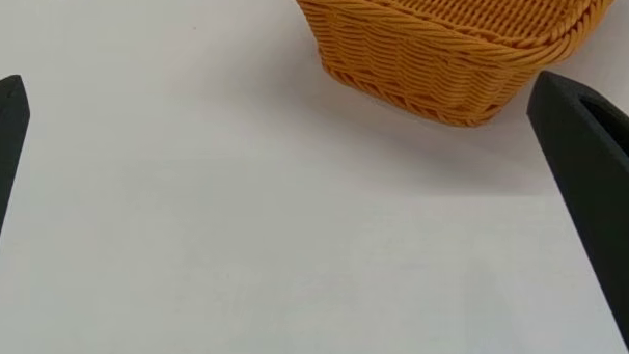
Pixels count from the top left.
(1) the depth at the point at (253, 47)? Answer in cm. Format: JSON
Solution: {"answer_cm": 51.2}
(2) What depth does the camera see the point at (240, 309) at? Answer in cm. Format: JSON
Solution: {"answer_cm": 34.4}
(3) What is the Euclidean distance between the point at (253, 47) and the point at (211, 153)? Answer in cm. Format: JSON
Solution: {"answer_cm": 12.4}
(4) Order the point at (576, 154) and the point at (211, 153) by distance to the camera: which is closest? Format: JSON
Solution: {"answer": "point at (576, 154)"}
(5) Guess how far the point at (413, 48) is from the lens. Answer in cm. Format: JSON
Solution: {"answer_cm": 40.8}
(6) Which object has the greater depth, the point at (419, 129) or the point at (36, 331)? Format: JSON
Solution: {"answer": "point at (419, 129)"}
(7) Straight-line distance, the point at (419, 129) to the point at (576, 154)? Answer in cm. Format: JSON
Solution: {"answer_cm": 34.1}
